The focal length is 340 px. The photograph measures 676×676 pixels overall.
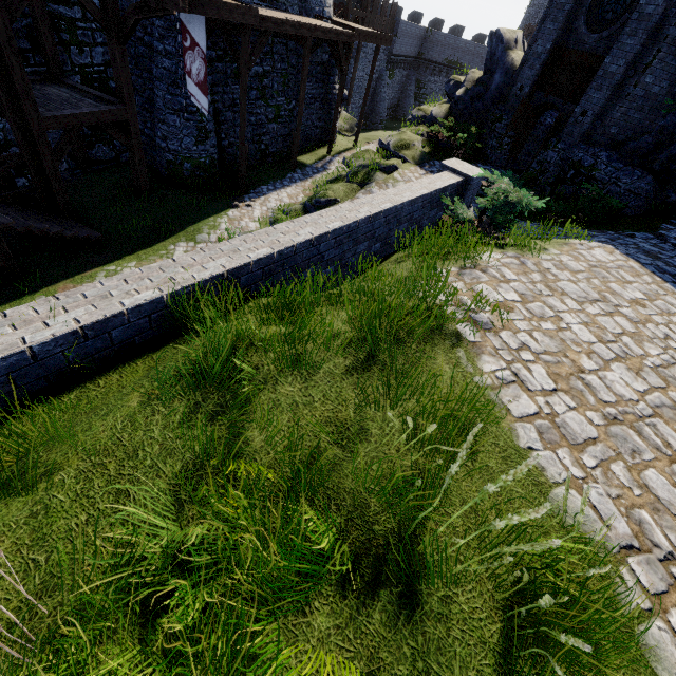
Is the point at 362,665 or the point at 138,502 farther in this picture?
the point at 138,502

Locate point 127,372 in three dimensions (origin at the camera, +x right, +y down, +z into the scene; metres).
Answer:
(-1.98, 0.32, 3.18)

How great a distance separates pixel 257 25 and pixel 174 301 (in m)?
13.3

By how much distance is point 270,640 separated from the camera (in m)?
1.76

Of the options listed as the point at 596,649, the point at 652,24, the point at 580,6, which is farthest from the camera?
the point at 580,6

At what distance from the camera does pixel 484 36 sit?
43000 millimetres

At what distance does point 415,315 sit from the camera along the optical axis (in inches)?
137

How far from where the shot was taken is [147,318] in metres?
3.38

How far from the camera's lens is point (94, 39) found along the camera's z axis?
485 inches

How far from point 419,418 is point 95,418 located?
250 cm

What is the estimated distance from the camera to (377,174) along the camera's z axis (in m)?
13.8

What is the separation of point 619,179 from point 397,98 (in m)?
38.0

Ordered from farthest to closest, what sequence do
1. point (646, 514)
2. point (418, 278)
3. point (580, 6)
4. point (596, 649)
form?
point (580, 6) → point (418, 278) → point (646, 514) → point (596, 649)

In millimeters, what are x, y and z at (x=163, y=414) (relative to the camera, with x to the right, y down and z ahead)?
(-1279, 560, 2473)

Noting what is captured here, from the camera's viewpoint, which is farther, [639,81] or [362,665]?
[639,81]

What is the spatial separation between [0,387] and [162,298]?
1.39 metres

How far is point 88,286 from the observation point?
3.21 metres

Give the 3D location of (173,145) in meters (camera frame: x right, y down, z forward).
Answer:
(-6.55, -7.69, 13.48)

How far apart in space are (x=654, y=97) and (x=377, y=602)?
17.5 m

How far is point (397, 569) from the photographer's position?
206 centimetres

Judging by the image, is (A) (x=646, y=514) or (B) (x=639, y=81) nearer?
(A) (x=646, y=514)

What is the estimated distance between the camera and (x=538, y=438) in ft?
9.96

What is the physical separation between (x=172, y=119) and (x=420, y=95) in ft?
133
